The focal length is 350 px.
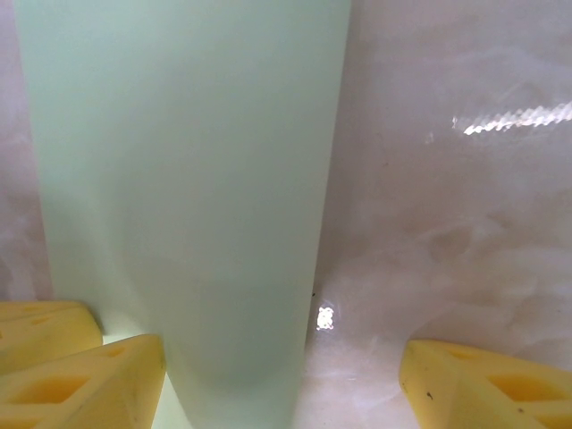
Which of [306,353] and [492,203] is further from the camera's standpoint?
[306,353]

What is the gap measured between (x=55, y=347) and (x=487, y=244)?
0.109 meters

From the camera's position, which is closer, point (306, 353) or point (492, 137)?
point (492, 137)

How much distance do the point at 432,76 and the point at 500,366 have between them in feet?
0.198

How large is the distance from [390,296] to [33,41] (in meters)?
0.109

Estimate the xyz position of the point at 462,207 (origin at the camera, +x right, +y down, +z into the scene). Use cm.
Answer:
(3.8, -0.2, 7.6)

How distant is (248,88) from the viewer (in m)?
0.078

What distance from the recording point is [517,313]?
0.261 feet

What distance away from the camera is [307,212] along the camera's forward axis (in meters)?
0.083

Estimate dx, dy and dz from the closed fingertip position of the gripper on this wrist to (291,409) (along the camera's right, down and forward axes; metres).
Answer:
(0.001, 0.021, 0.009)

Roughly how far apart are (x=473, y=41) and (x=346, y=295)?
0.200 feet

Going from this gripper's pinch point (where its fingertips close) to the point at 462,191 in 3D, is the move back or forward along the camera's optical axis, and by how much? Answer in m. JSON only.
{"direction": "back", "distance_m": 0.018}

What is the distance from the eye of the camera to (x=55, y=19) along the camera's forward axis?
8.4 cm

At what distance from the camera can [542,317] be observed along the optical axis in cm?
7.8

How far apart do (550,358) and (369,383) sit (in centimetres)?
4.3

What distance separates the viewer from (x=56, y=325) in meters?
0.092

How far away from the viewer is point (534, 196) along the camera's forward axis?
0.072 metres

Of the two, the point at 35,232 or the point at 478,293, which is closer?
the point at 478,293

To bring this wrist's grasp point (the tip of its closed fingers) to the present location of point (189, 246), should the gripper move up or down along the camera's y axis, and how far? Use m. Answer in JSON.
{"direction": "up", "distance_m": 0.028}

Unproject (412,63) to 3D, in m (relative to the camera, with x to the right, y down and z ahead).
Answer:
(0.025, -0.031, 0.070)

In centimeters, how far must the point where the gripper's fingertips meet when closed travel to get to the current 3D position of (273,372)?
1.1

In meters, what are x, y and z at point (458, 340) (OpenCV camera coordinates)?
(0.042, 0.030, 0.085)

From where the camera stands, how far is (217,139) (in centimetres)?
8.3

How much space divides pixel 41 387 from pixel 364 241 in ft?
0.242

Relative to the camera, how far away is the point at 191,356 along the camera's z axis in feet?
0.341
